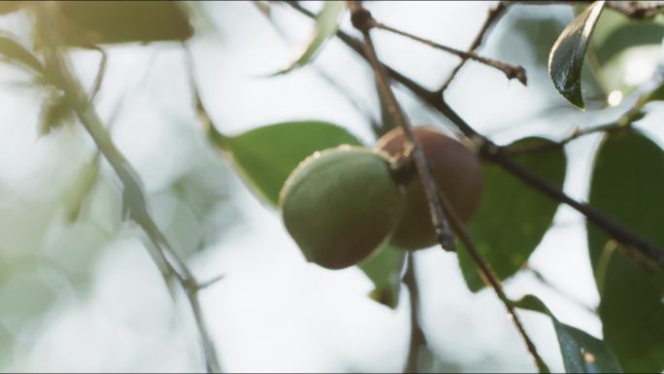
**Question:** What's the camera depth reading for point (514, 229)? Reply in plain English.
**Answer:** Approximately 489 millimetres.

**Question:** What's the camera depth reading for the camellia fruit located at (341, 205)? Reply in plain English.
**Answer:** Approximately 426 millimetres.

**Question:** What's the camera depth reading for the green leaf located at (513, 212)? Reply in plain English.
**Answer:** Approximately 490 millimetres.

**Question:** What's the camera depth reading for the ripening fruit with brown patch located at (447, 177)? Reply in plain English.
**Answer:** Approximately 453 millimetres.

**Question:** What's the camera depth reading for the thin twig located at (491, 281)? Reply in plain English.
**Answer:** Approximately 404 millimetres.

